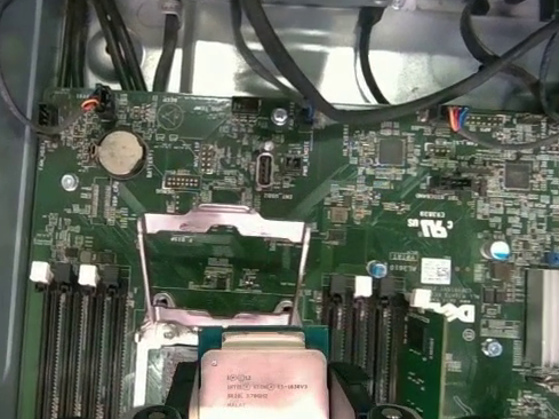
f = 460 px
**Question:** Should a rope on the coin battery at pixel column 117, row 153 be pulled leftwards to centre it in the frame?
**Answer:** no

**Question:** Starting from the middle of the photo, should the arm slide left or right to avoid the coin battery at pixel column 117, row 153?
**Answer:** right

